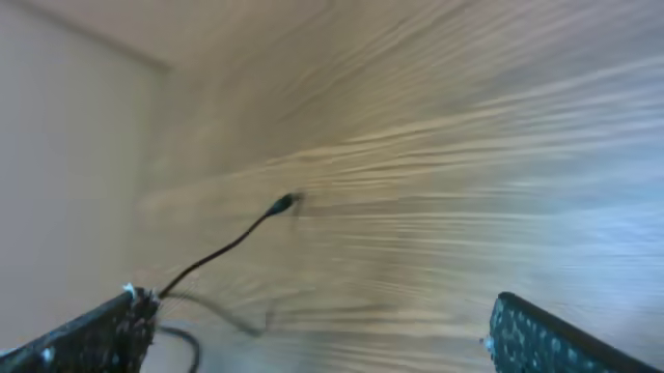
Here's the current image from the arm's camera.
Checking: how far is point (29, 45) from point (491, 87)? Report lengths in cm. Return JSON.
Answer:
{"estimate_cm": 101.9}
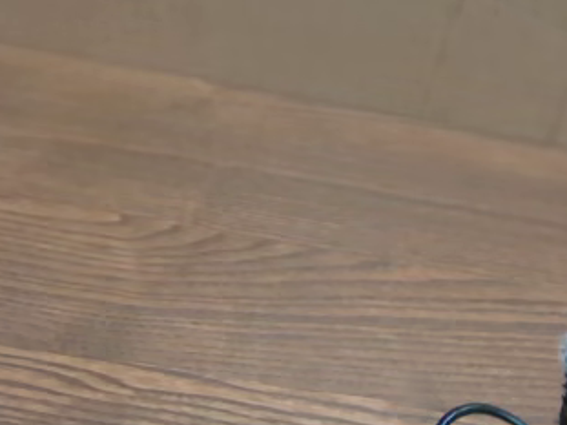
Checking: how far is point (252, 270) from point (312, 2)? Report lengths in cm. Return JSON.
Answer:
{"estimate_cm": 30.8}
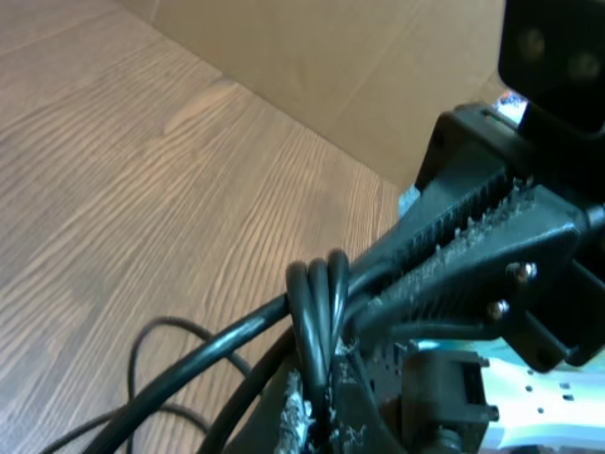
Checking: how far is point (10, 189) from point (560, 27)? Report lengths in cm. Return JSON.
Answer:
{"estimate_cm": 49.0}
